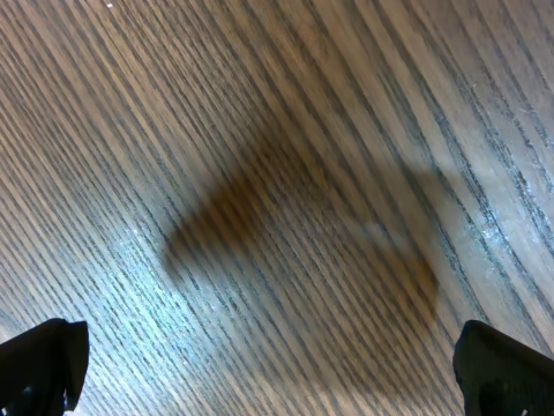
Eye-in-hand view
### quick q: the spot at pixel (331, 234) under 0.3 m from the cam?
yes

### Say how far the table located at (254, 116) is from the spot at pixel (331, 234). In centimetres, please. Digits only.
4.1

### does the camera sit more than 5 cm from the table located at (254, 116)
yes

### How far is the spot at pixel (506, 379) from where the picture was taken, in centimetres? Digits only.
7.8

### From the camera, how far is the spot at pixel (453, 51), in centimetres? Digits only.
9.7

